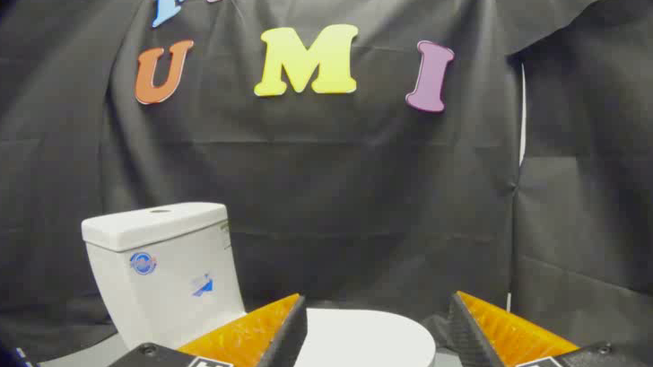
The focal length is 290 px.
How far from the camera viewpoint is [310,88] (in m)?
1.053

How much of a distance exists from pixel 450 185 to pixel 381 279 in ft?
1.762

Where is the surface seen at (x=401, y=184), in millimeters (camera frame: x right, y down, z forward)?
(286, 4, 1085)

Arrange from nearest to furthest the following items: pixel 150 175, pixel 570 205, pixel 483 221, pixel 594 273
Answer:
1. pixel 594 273
2. pixel 570 205
3. pixel 483 221
4. pixel 150 175

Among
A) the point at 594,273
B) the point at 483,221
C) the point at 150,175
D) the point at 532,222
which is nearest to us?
the point at 594,273

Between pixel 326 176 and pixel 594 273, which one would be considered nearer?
pixel 594 273

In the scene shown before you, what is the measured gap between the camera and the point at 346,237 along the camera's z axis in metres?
1.143

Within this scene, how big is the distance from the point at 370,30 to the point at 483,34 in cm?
46.9

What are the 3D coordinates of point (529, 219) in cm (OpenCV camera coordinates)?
(70.3, 14.7, 82.4)

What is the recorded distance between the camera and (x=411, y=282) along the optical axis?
1140mm

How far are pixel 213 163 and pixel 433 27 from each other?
111.7 cm

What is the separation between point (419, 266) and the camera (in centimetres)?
112.9

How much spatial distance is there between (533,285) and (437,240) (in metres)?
0.455

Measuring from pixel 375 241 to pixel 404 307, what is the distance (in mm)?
392

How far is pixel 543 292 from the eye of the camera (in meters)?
0.693

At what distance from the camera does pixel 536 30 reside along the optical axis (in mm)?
642

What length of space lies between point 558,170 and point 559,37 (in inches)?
20.28

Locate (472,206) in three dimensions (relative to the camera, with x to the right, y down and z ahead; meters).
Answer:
(0.554, 0.104, 1.006)

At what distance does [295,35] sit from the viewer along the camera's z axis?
102.8 centimetres

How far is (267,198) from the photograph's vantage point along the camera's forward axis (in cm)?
115.4

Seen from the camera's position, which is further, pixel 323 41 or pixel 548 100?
pixel 323 41

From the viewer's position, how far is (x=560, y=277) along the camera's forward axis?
62.3cm

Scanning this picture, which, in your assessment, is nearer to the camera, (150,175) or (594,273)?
(594,273)
